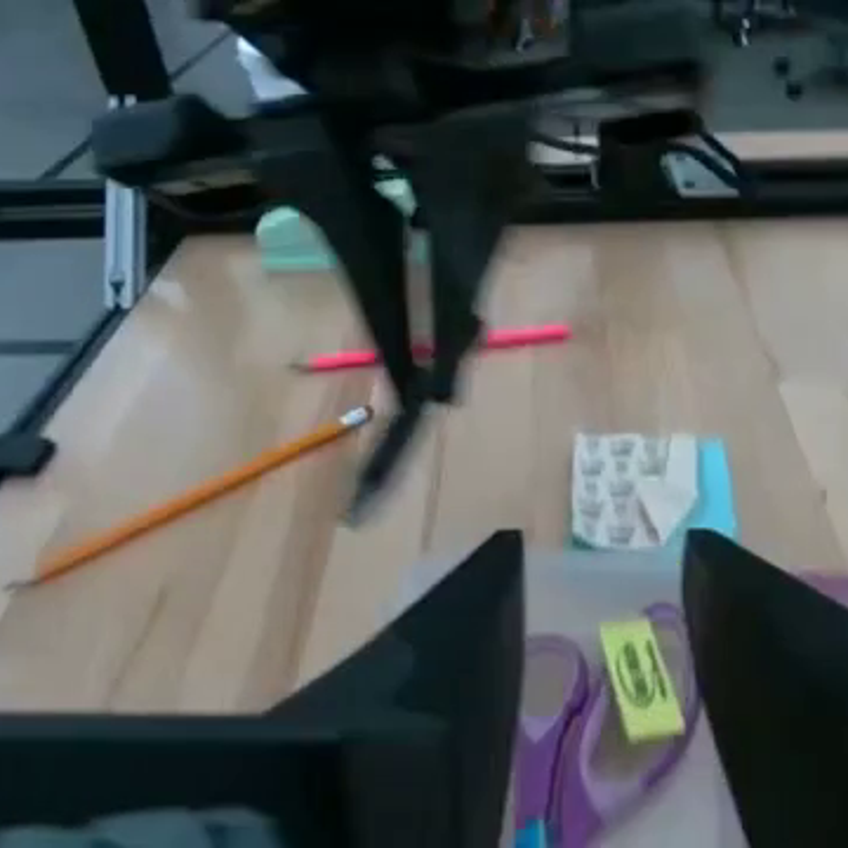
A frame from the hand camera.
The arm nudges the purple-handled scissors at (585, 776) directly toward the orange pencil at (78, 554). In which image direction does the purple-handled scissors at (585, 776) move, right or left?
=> left
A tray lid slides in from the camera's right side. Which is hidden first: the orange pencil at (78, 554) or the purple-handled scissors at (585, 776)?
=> the purple-handled scissors
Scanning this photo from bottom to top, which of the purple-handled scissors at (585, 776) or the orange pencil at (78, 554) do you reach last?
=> the orange pencil
